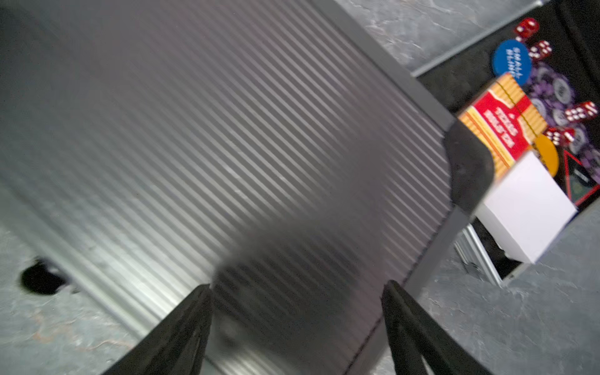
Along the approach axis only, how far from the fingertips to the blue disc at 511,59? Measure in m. 0.202
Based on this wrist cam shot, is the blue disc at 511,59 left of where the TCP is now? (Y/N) N
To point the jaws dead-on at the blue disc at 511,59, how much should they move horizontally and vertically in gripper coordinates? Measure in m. 0.236 right, 0.097 up
